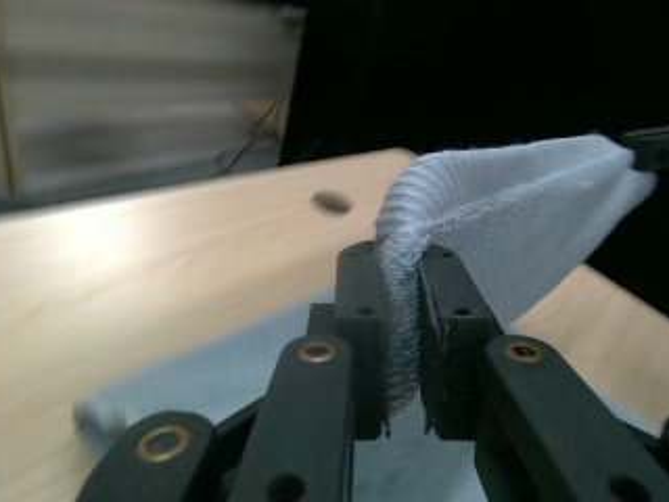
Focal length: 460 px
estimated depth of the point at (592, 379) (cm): 42.9
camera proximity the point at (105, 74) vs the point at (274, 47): point at (105, 74)
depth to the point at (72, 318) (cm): 32.6
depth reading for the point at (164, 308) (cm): 35.6
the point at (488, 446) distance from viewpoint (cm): 7.3
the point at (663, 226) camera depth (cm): 103.5
